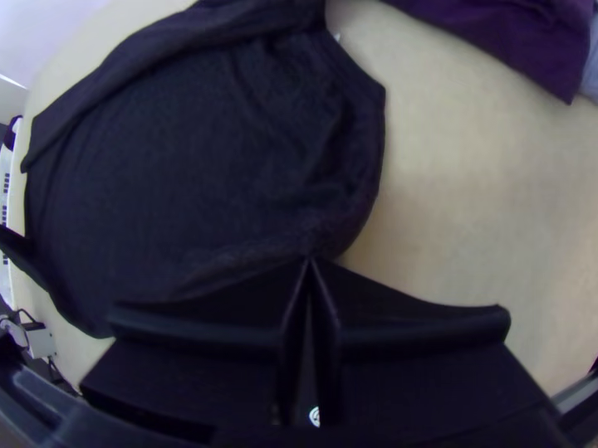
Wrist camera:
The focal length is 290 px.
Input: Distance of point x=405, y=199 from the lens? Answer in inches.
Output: 7.2
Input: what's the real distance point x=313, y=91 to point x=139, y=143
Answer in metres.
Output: 0.197
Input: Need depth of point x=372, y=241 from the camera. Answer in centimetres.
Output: 19.0
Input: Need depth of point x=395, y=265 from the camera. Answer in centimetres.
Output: 18.5
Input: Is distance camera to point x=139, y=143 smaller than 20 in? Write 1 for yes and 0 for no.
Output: 1
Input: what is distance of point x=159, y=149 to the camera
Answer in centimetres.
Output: 25.3
